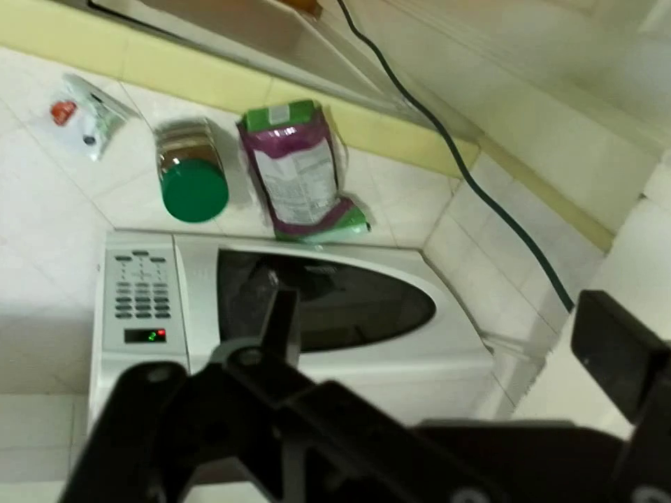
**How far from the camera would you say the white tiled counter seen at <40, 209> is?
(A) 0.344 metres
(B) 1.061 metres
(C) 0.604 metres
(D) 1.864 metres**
(C)

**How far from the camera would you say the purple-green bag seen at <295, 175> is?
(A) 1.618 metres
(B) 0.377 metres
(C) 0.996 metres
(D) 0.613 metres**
(D)

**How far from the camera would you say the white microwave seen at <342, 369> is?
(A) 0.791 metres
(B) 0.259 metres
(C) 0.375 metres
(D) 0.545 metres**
(D)

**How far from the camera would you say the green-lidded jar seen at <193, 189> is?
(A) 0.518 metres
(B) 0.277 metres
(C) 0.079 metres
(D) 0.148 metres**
(A)

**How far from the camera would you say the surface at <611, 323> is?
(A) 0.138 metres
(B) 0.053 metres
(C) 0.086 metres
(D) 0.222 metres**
(A)

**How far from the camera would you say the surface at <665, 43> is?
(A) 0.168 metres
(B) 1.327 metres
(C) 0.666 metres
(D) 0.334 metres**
(C)

